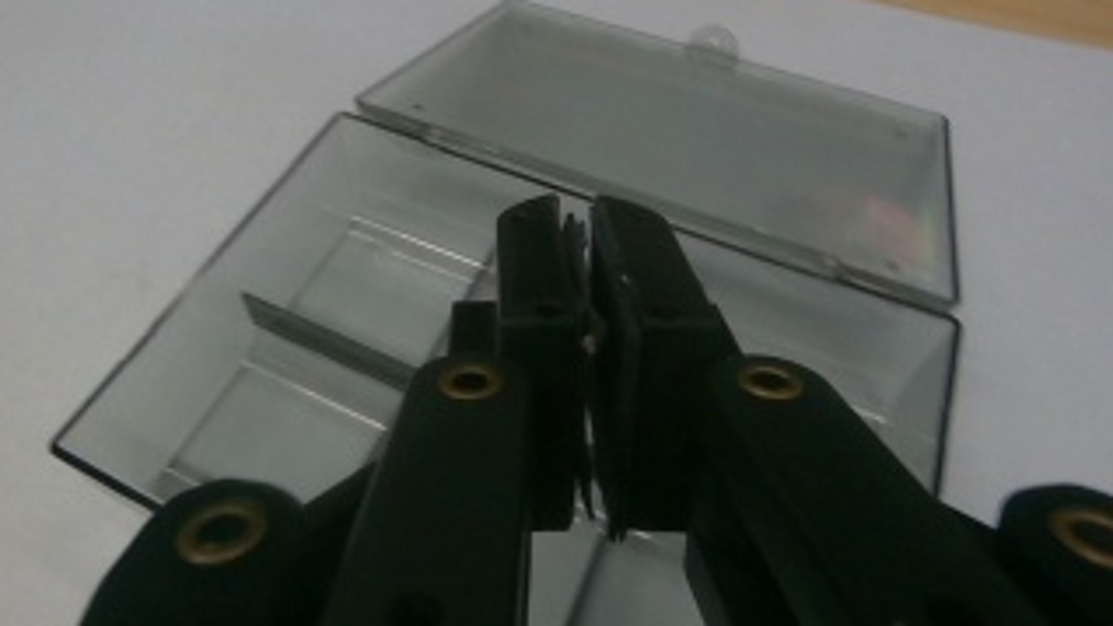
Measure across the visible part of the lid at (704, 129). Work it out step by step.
True size: about 20.2 cm
Opposite edges: (445, 40), (951, 215)
Size in the image = sqrt((951 - 445)^2 + (215 - 40)^2) = 535 px
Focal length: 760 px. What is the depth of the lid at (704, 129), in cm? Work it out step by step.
Distance = focal length * true size / size in the image = 760 * 20.2 / 535 = 28.7 cm
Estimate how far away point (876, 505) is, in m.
0.056
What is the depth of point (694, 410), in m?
0.074
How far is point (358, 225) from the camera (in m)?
0.262
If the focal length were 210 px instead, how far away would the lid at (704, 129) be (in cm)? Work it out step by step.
Distance = focal length * true size / size in the image = 210 * 20.2 / 535 = 7.9 cm
